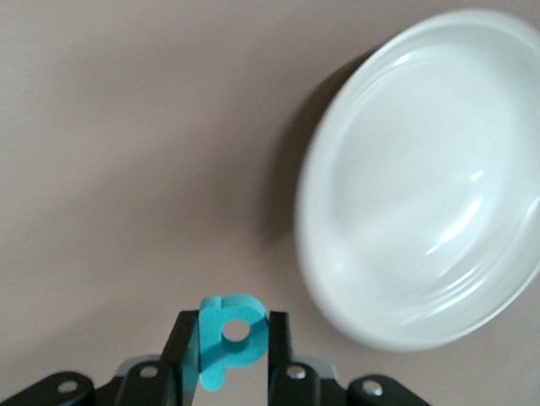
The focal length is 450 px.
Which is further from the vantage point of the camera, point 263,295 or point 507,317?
point 507,317

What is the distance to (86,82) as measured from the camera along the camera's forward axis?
7.85 inches

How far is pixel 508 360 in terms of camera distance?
359 millimetres

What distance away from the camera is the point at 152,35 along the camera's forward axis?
0.203m

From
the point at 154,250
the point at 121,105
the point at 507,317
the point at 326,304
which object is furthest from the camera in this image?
the point at 507,317

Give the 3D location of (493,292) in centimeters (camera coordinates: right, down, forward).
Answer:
(15.2, 6.0, 30.8)

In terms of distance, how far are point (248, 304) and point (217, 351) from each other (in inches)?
0.73

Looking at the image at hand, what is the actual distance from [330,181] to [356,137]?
0.029 meters

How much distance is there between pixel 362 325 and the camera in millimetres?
276

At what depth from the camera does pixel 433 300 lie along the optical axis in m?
0.300

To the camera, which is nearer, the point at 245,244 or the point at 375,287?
the point at 245,244

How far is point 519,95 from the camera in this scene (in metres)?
0.273

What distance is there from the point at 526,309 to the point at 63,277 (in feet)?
1.079

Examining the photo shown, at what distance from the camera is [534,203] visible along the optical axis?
0.301 metres

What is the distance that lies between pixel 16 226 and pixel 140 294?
69 millimetres

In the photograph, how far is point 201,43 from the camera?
211 mm

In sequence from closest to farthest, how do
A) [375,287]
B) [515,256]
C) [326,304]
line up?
[326,304]
[375,287]
[515,256]

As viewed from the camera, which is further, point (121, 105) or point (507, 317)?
point (507, 317)

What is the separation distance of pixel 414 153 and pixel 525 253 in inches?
4.62

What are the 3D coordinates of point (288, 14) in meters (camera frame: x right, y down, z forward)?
(0.009, -0.096, 0.221)

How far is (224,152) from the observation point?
23.1 cm

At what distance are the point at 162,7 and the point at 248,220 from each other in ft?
0.380

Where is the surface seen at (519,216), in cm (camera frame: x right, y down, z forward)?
(16.9, 0.9, 30.4)
